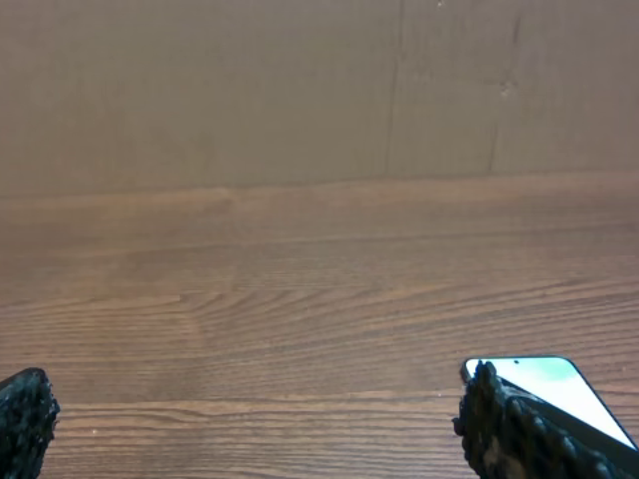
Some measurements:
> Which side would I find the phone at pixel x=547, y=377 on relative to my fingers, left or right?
Right.
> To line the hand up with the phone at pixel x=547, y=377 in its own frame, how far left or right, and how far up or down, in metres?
Right: 0.191 metres / down: 0.137 metres.
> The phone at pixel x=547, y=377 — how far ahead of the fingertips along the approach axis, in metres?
0.149 metres.
